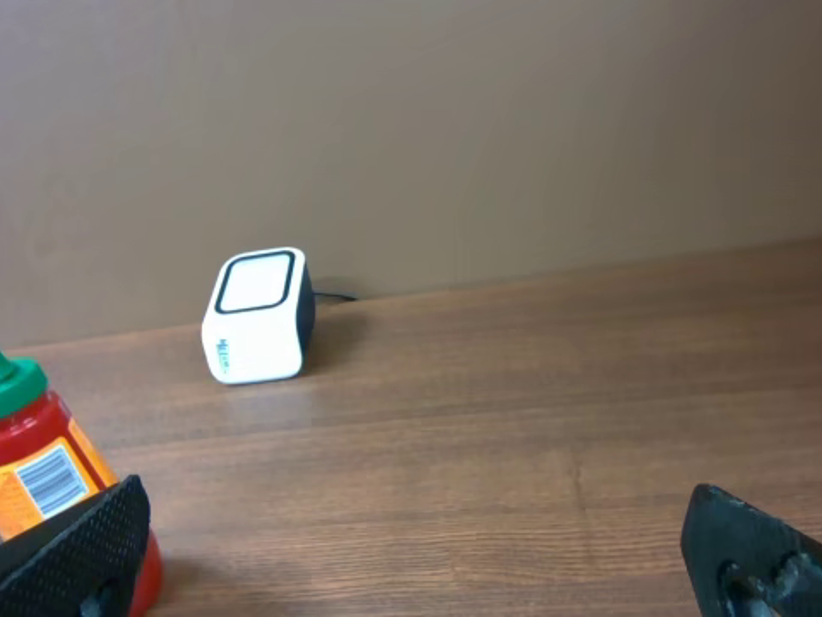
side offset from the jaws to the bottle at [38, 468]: 17.5 cm to the left
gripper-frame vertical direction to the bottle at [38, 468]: down
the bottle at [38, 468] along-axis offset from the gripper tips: 12.7 cm
